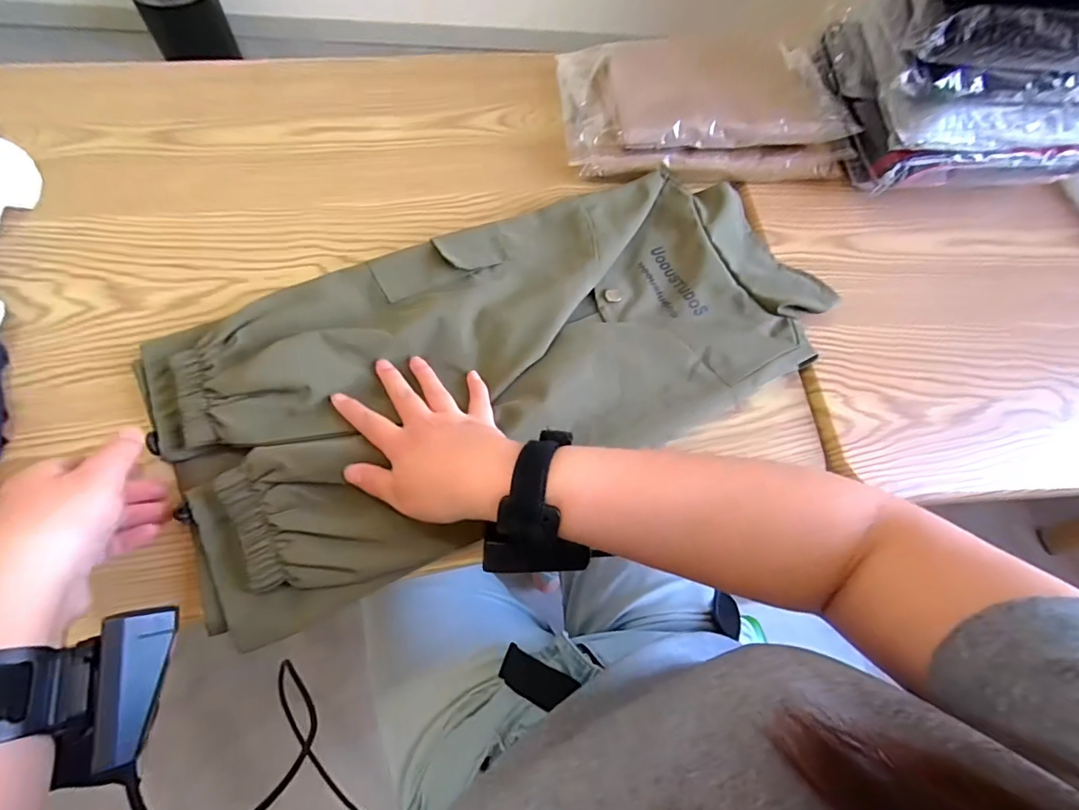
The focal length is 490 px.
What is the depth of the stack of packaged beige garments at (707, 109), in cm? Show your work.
Opposite edges: (561, 113), (850, 115)
True size ~ 32.3 cm
Apparent size = sqrt((850 - 561)**2 + (115 - 113)**2) = 289 px
Distance from the camera = focal length * true size / apparent size = 490 * 32.3 / 289 = 54.8 cm
